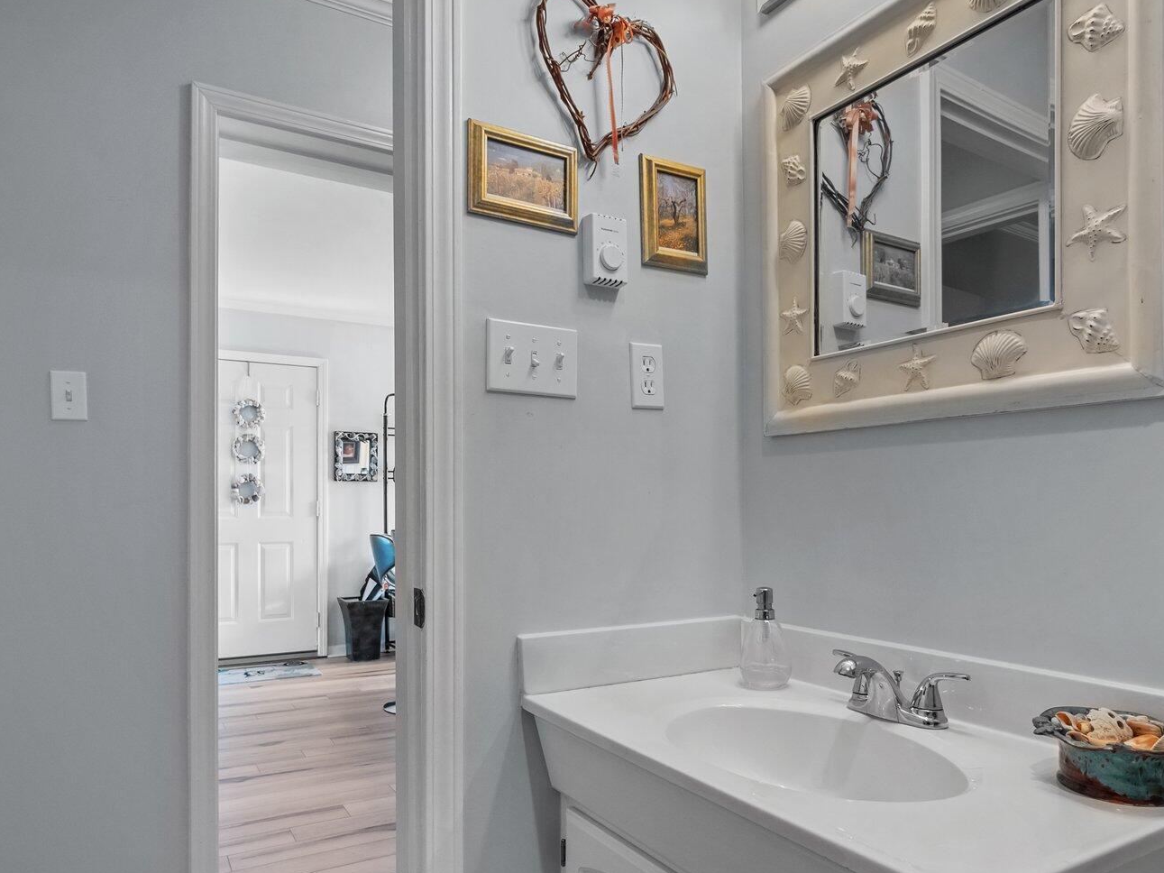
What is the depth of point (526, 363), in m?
1.197
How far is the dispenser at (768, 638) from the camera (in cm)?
127.5
